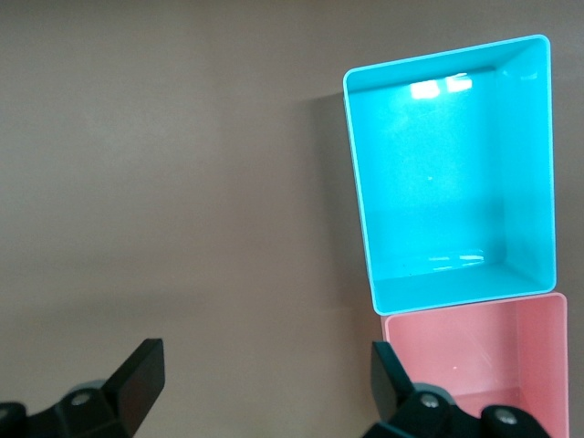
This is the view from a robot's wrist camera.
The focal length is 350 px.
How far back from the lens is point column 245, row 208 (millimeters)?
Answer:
558
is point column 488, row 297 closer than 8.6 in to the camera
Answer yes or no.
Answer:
no
